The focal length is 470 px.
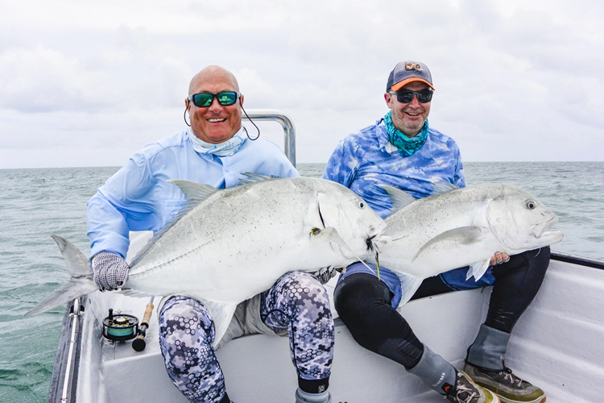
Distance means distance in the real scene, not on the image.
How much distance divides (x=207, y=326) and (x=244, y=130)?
1.12m

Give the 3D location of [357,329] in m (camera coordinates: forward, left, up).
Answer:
(2.41, -0.29, -0.65)

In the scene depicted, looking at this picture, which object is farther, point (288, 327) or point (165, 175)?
point (165, 175)

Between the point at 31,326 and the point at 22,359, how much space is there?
3.98 ft

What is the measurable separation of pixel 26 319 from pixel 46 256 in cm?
421

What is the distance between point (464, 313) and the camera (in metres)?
2.94

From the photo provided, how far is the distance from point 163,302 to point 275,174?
0.86 metres

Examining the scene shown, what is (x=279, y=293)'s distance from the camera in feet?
6.59

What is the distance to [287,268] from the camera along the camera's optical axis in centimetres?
200

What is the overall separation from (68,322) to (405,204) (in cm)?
179

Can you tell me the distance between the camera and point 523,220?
2.50m

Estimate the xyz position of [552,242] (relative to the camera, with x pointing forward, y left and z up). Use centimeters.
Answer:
(251, -133, -22)

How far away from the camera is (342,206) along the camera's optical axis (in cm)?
204

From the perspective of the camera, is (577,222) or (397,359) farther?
(577,222)

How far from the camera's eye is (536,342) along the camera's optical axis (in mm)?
2908

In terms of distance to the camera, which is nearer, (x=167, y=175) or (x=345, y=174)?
(x=167, y=175)

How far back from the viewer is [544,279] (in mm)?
2895

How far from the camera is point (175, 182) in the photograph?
2.04m

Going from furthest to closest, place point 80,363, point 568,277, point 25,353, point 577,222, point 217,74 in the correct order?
point 577,222
point 25,353
point 568,277
point 217,74
point 80,363

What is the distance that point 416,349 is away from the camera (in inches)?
94.7

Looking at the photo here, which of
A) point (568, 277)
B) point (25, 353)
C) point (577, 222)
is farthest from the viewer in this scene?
point (577, 222)

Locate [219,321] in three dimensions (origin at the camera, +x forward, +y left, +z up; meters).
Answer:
(1.95, 0.34, -0.49)

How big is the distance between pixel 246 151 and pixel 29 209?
2031cm
